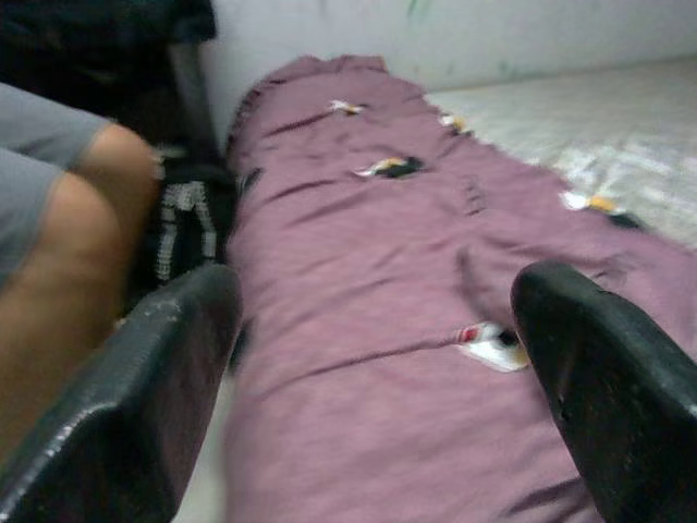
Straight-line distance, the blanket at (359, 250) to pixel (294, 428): 10.1 inches.
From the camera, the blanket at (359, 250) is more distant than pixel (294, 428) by 8.4 inches.
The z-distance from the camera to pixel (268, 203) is 28.4 inches.
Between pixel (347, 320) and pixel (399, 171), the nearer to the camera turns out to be pixel (347, 320).
